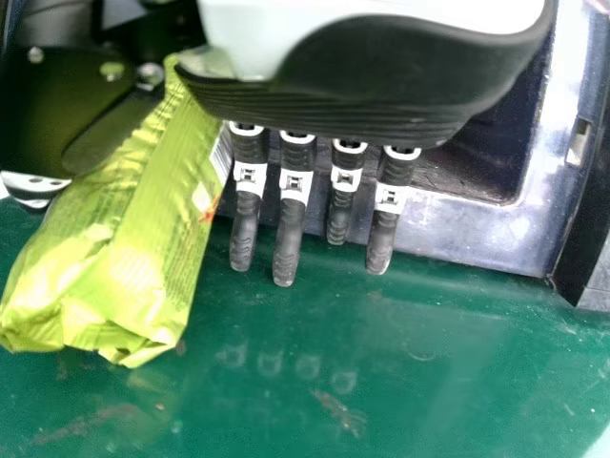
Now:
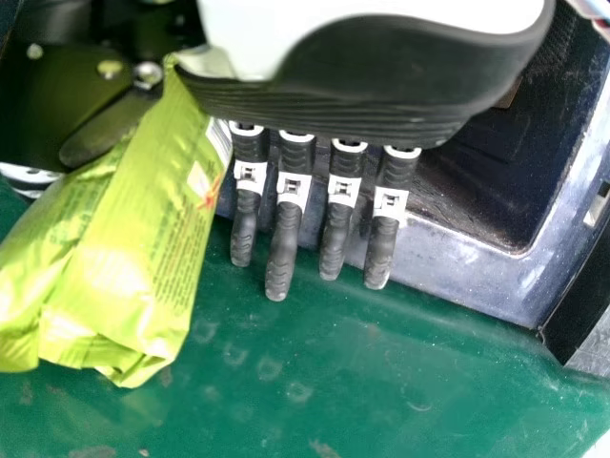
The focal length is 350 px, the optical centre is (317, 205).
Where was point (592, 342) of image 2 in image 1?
[599, 278]
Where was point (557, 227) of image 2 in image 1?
[541, 172]
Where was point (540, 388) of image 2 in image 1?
[556, 333]
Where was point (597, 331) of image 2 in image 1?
[601, 266]
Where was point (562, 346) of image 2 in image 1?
[572, 288]
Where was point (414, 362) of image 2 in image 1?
[415, 318]
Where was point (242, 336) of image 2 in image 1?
[249, 312]
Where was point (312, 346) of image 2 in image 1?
[314, 314]
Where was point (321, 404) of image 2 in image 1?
[323, 360]
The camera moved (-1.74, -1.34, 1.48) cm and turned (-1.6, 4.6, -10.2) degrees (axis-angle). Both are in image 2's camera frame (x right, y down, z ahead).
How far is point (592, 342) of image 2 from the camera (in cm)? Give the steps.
In image 1: (599, 278)
Lens distortion: too large to triangulate
Depth by eye ≈ 13.3 cm
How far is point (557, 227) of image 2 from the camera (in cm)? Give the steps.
In image 1: (541, 172)
Lens distortion: too large to triangulate
Depth by eye ≈ 15.1 cm
